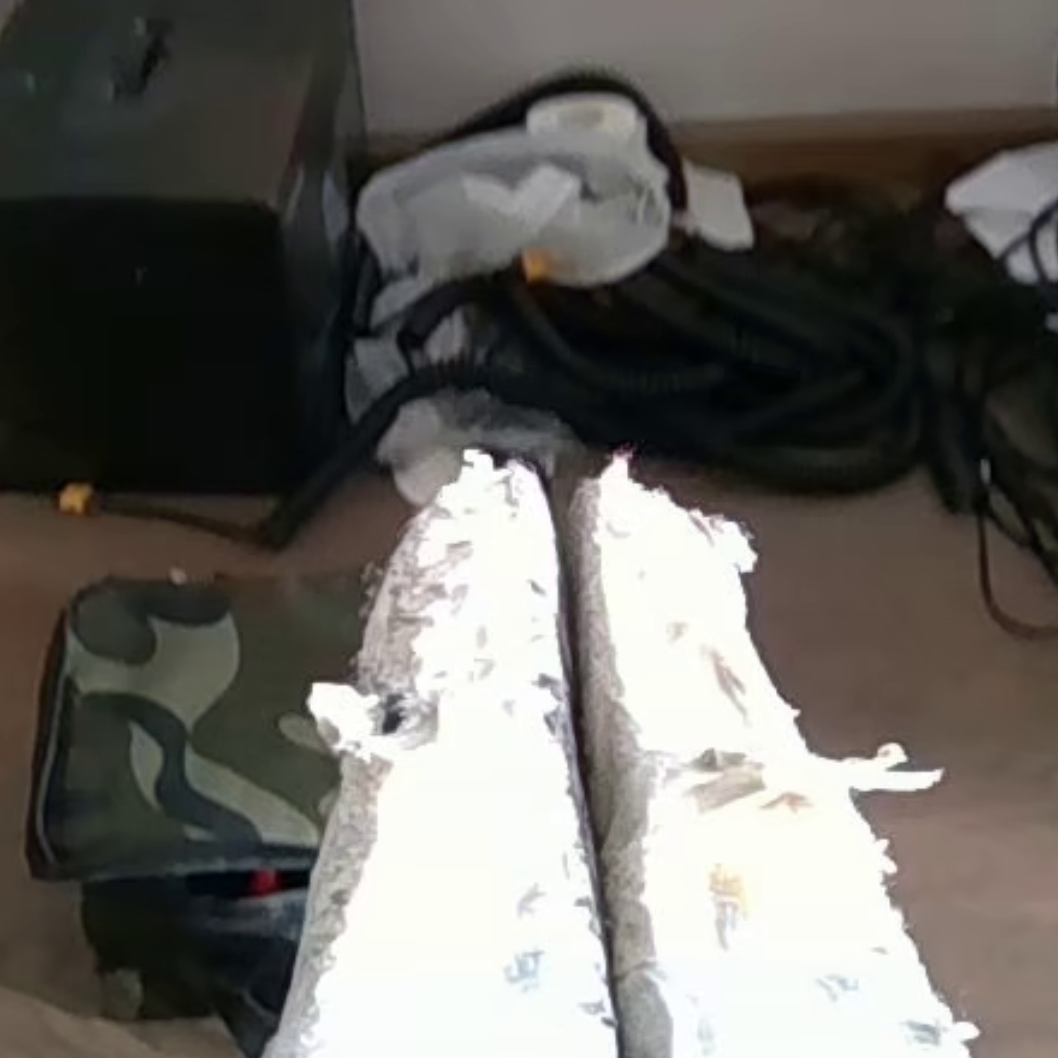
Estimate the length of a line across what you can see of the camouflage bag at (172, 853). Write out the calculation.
Actual size: about 23.4 cm
Edge pixels: (147, 1019), (213, 584)
Size in the image = sqrt((213 - 147)^2 + (1019 - 584)^2) = 440 px
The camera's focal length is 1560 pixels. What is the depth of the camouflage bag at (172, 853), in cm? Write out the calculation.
Distance = focal length * actual size / size in the image = 1560 * 23.4 / 440 = 83.0 cm
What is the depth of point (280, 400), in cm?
108.1
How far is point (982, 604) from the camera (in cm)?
103.6
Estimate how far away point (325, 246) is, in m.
1.104
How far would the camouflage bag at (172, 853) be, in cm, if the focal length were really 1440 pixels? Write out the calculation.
Distance = focal length * actual size / size in the image = 1440 * 23.4 / 440 = 76.6 cm
